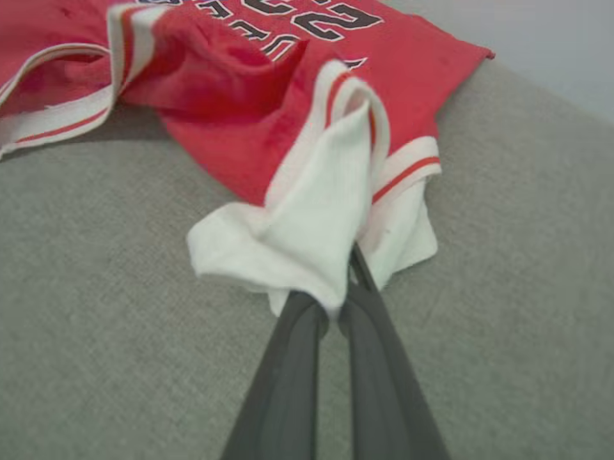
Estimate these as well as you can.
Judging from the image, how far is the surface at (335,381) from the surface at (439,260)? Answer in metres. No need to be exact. 0.09
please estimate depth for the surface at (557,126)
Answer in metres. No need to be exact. 0.24
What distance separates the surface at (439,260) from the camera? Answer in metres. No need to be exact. 0.17
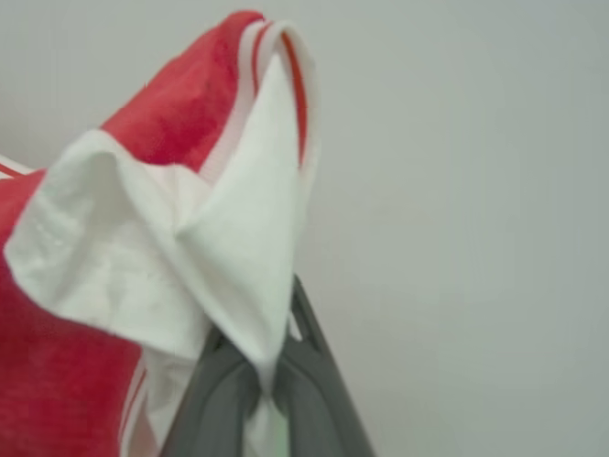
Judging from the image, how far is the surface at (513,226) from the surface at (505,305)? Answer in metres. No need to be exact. 0.05
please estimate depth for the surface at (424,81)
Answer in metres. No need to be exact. 0.26
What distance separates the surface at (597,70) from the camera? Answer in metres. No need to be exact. 0.25
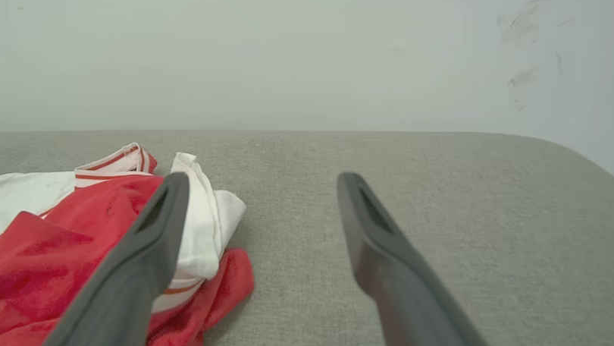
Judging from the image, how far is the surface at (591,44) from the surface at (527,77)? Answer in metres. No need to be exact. 0.10
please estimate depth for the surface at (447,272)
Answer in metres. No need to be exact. 0.28
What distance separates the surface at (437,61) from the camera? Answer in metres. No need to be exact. 0.64
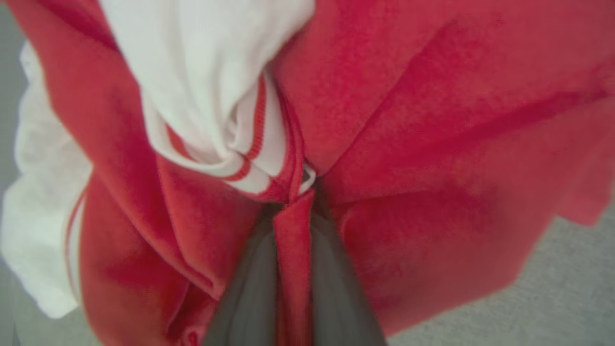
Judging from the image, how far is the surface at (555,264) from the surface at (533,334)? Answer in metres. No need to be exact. 0.04
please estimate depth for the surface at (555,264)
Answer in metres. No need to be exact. 0.10
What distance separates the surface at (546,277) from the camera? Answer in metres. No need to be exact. 0.10
